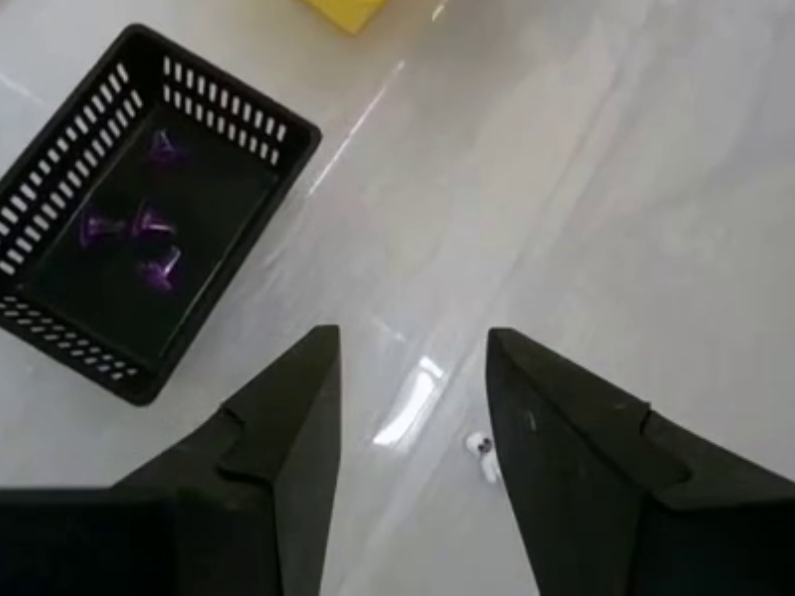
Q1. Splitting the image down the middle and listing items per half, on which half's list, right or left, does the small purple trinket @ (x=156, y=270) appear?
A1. left

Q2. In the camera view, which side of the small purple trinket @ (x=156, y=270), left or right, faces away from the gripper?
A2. left

